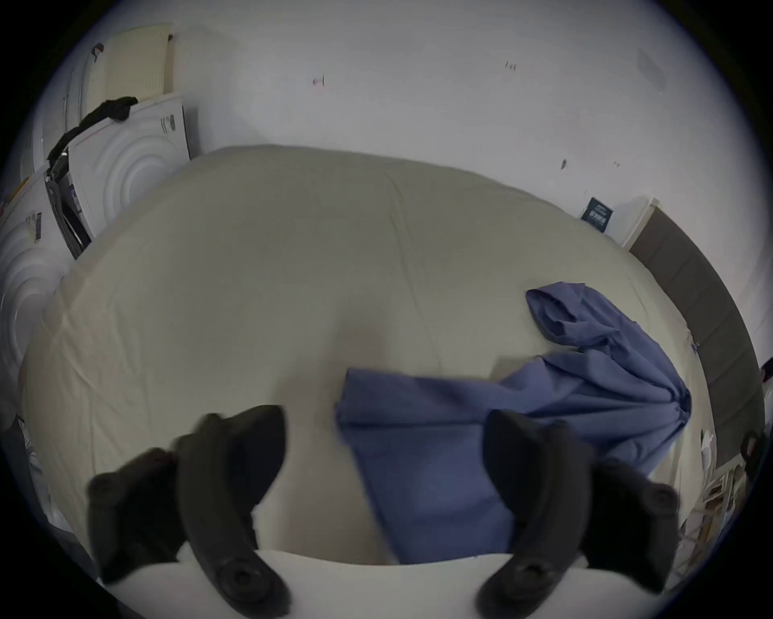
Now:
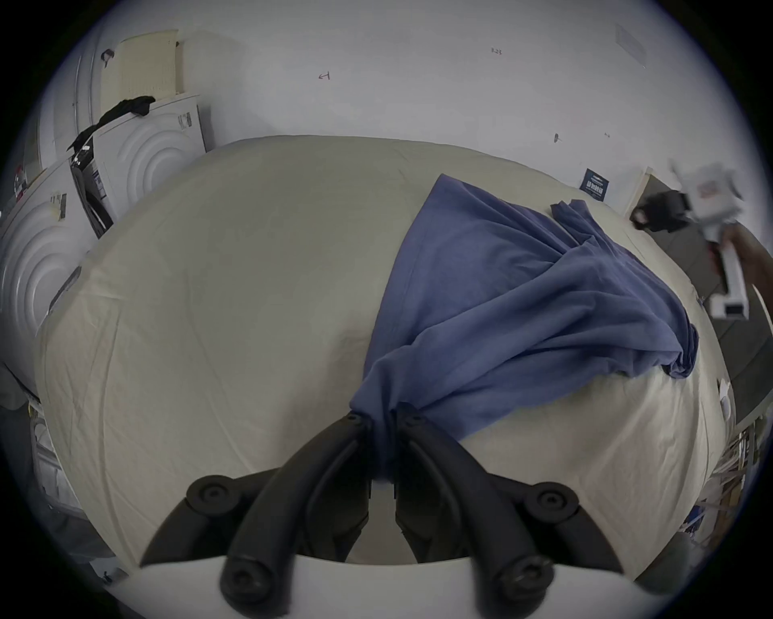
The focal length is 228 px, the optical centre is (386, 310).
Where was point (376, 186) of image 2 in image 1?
[363, 247]
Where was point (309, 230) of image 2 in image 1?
[275, 336]
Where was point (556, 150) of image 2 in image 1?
[561, 176]
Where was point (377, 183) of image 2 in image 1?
[364, 240]
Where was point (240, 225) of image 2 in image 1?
[197, 309]
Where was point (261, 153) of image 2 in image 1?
[239, 172]
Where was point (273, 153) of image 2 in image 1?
[252, 173]
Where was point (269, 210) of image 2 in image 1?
[229, 286]
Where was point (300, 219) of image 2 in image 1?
[265, 310]
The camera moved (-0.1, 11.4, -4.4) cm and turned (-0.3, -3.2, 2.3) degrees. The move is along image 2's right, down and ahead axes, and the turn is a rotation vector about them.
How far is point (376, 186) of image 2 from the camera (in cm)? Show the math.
Same point in image 1: (363, 247)
Lens distortion: too large to triangulate
Estimated depth ≈ 32.0 cm
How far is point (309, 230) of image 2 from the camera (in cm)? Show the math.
Same point in image 1: (275, 336)
Lens distortion: too large to triangulate
Estimated depth ≈ 23.4 cm
